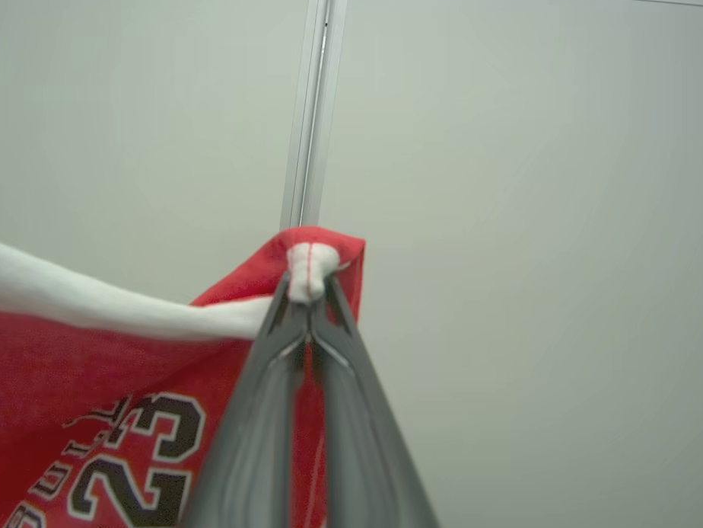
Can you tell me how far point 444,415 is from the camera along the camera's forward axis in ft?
2.342

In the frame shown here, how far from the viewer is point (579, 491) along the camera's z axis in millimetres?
714

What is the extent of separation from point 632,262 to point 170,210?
0.870m

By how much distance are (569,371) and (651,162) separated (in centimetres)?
40.0

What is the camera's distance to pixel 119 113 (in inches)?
27.87

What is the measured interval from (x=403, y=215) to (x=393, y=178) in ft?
0.233

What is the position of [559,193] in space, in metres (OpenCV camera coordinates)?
(0.373, -0.127, 0.698)

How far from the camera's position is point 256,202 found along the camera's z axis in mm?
707

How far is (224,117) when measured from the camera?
70.4 centimetres

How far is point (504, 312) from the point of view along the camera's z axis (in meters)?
0.708

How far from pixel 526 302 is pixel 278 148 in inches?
21.48

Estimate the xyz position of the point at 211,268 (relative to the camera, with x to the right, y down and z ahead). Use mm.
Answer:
(-276, 8, 709)

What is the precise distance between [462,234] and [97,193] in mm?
734

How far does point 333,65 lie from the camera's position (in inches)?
27.53

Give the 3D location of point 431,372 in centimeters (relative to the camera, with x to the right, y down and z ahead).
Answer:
(14.7, 20.1, 71.3)

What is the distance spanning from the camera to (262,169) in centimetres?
70.6

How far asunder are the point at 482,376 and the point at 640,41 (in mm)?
668

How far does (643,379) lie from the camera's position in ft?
2.317
